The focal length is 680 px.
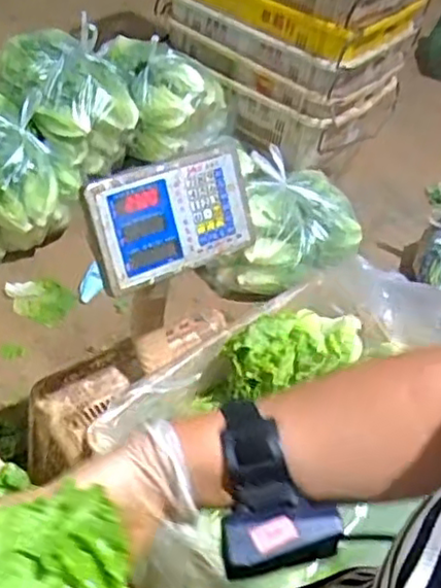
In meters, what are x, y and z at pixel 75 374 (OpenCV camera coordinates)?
(-0.238, 0.132, 1.096)

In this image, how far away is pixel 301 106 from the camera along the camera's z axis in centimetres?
193.8

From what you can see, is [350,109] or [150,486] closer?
[150,486]

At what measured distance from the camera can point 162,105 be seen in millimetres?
1851

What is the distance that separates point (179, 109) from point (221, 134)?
257mm

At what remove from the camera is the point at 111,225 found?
2.734 ft

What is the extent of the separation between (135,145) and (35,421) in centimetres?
103.9

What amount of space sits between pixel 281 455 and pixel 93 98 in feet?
4.82

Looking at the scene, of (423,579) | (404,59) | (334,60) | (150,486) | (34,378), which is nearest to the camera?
(423,579)

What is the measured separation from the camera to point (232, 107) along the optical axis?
6.650 feet

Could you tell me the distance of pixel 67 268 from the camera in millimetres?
1897

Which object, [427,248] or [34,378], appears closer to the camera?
[34,378]

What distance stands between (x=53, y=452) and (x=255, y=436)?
742mm

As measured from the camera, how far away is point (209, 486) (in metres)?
0.41

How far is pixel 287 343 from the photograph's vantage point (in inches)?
33.61

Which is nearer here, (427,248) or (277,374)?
(277,374)

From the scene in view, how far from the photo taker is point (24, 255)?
5.993 ft

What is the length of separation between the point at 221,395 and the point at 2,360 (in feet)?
3.06

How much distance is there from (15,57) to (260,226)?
2.530 ft

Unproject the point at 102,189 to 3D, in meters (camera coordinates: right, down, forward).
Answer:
(-0.146, -0.128, 0.823)

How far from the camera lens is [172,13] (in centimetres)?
198.6

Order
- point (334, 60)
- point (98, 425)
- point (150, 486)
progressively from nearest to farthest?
point (150, 486)
point (98, 425)
point (334, 60)

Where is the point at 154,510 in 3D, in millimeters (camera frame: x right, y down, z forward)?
(-40, 130, 405)
